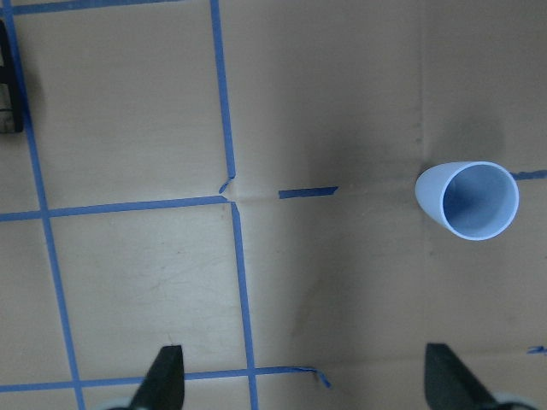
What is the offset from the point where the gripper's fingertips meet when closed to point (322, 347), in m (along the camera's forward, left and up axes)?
(0.369, -0.049, -0.133)

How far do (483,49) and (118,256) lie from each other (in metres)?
0.512

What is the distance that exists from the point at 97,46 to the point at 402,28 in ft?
1.168

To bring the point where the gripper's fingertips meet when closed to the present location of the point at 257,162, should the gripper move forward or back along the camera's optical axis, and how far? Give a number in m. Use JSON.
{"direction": "forward", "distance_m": 0.325}

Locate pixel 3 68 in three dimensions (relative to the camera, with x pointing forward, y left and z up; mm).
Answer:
(450, 313, 156)

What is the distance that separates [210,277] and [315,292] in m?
0.138

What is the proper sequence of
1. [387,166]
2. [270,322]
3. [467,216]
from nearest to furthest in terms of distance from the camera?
[467,216]
[387,166]
[270,322]

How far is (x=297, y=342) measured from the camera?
0.528 m

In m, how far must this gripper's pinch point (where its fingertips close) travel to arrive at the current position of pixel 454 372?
0.058

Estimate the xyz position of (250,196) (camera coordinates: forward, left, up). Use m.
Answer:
(0.493, 0.033, 0.009)

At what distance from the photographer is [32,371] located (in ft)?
1.754

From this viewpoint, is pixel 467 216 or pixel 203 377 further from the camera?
pixel 203 377

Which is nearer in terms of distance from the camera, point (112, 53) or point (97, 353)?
point (112, 53)

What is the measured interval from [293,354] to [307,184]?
23.1 cm

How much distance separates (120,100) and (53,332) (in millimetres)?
320

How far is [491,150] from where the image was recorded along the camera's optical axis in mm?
484

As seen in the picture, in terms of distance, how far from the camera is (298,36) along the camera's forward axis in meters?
0.460

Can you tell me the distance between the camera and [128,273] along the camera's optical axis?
510mm

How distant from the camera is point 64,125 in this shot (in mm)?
477

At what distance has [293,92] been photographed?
1.546ft

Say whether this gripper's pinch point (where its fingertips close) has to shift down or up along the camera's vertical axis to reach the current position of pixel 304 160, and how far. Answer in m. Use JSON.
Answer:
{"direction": "up", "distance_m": 0.113}

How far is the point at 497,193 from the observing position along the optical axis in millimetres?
416

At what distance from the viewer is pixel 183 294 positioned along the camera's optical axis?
20.30 inches

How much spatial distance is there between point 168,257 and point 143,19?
287mm

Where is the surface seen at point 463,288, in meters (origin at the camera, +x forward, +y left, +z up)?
(0.515, -0.243, -0.109)

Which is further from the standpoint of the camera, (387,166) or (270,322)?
(270,322)

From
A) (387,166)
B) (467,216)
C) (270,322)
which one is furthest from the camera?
(270,322)
